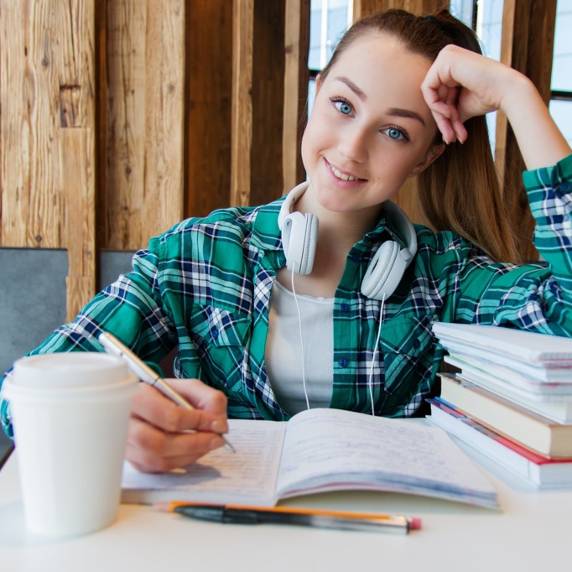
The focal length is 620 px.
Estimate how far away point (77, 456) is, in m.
0.49
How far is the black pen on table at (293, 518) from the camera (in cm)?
54.8
